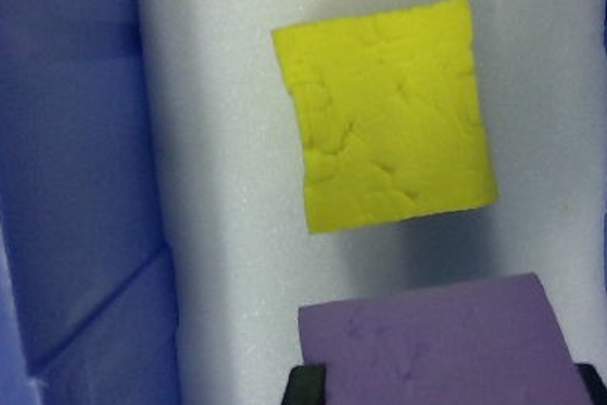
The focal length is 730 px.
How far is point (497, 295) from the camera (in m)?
0.167
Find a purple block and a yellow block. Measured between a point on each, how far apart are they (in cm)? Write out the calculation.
Purple block: at (441, 394), depth ≈ 14.0 cm
Yellow block: at (385, 113), depth ≈ 21.2 cm
Offset in the image plane ≈ 5.8 cm
Depth offset = 21.2 − 14.0 = 7.2 cm
Straight-line distance = √(offset in the image plane² + depth offset²) = √(5.8² + 7.2²) = 9.2 cm
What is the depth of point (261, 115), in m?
0.267
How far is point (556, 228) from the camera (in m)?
0.279
